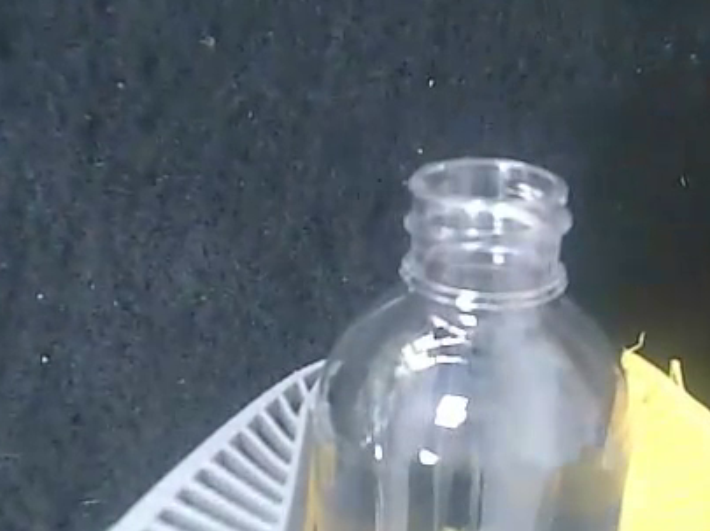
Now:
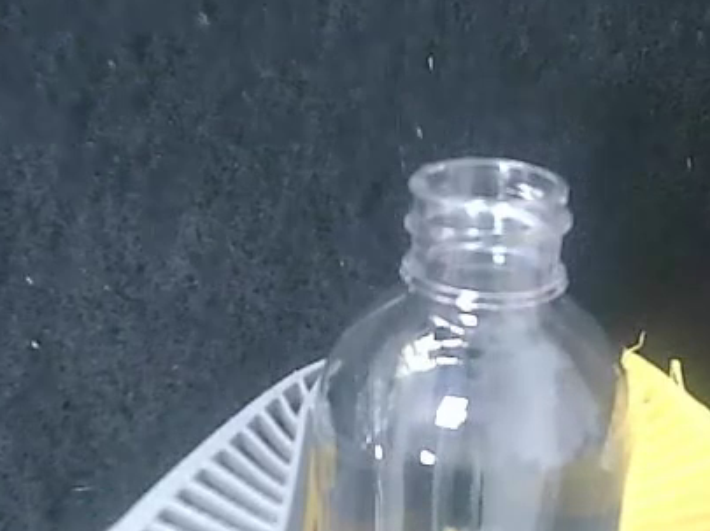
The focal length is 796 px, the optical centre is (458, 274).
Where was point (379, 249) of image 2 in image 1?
[381, 268]
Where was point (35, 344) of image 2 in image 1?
[45, 359]
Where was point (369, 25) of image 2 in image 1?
[371, 47]
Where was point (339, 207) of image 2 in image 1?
[342, 224]
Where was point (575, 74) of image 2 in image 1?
[572, 94]
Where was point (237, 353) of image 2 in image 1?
[242, 367]
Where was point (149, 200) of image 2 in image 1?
[157, 218]
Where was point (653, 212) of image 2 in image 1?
[649, 229]
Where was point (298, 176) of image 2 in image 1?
[302, 194]
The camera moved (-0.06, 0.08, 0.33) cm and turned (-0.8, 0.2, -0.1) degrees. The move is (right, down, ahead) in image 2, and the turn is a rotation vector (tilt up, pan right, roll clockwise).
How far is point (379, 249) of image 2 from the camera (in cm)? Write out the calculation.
Same point in image 1: (381, 268)
Lens distortion: small
Without the rotation = (381, 268) rotated by (0.8, -0.2, 0.1) degrees = (378, 257)
Disparity in y = 257 − 249 = 8 px, too small to triangulate
Estimated depth ≈ 15.5 cm
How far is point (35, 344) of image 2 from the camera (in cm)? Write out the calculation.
Same point in image 1: (45, 359)
Lens distortion: small
Without the rotation = (45, 359) rotated by (0.8, -0.2, 0.1) degrees = (42, 347)
Disparity in x = 42 − 35 = 7 px, too small to triangulate
Estimated depth ≈ 15.9 cm
